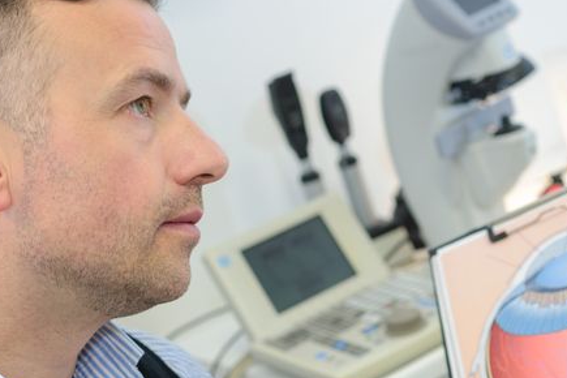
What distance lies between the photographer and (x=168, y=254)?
3.56ft

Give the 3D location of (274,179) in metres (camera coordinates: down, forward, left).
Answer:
(-0.02, 2.06, 0.02)

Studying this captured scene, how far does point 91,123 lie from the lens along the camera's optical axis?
105 centimetres

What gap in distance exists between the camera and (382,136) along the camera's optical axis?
2198mm

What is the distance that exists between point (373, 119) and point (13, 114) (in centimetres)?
123

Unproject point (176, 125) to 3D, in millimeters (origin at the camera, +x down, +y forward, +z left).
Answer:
(-62, 1104, 104)

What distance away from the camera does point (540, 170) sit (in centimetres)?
220

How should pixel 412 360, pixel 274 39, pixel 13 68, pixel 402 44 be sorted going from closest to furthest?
1. pixel 13 68
2. pixel 412 360
3. pixel 402 44
4. pixel 274 39

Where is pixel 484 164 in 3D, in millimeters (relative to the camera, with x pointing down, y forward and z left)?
(-38, 1762, -319)

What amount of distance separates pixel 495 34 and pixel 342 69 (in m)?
0.47

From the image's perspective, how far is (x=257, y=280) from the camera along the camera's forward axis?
1658 millimetres

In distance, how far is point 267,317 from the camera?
164cm

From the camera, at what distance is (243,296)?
1.64m

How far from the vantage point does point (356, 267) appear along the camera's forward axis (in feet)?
5.70

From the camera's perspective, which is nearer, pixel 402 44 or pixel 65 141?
pixel 65 141

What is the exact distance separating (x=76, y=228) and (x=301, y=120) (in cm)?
96

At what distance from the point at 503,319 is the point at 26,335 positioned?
1.53 feet

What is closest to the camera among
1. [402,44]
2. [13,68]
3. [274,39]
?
[13,68]

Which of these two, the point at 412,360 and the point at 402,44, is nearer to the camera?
the point at 412,360

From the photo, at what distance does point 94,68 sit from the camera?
105 centimetres

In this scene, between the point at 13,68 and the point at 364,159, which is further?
the point at 364,159

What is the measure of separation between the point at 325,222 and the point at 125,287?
2.35 ft

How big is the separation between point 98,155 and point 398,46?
82 cm
